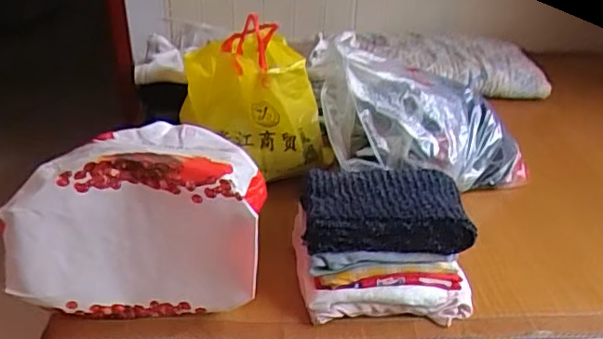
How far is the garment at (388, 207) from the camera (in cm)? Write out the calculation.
Edge pixels: (305, 230), (476, 230)
Actual size ≈ 31.2 cm
Size in pixels = 476 − 305 = 171 px
Focal length ≈ 580 px
Depth = focal length × actual size ÷ size in pixels = 580 × 31.2 ÷ 171 = 105.8 cm
